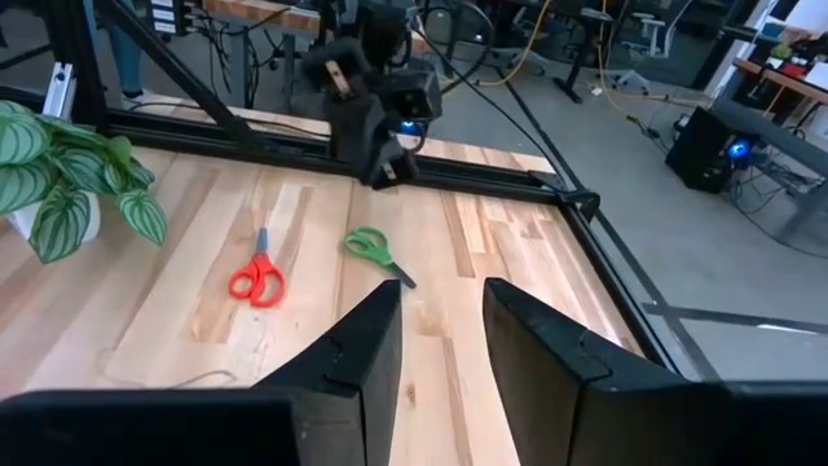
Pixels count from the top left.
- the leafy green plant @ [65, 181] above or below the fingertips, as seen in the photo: above
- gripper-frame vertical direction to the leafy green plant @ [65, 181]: down
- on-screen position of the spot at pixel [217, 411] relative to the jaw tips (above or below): below
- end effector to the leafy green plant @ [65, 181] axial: 270 mm
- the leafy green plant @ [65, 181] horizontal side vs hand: left
